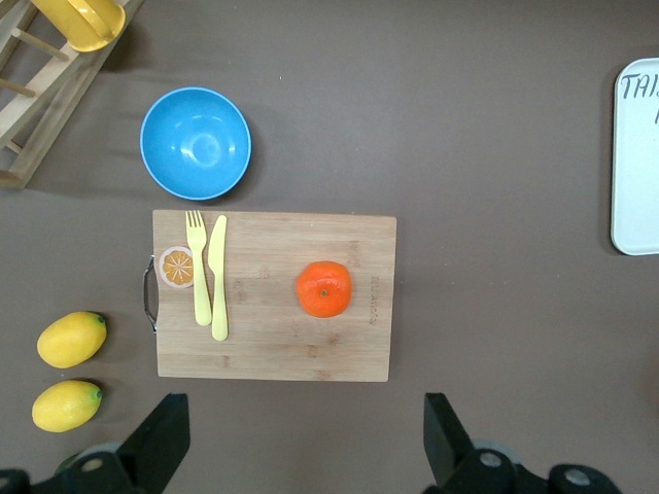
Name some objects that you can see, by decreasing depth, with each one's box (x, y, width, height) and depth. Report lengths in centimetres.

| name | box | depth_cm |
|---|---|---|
| wooden cutting board | [153, 210, 243, 172] | 55.9 |
| white tray | [611, 59, 48, 196] | 54.7 |
| orange tangerine | [159, 246, 35, 42] | 53.8 |
| yellow knife | [208, 215, 21, 126] | 53.7 |
| yellow fork | [185, 210, 27, 116] | 53.2 |
| blue bowl | [140, 86, 111, 114] | 52.0 |
| yellow lemon | [32, 380, 70, 52] | 51.8 |
| yellow lemon | [37, 312, 70, 56] | 50.6 |
| orange tangerine | [297, 260, 55, 58] | 49.5 |
| wooden rack | [0, 0, 143, 188] | 48.8 |

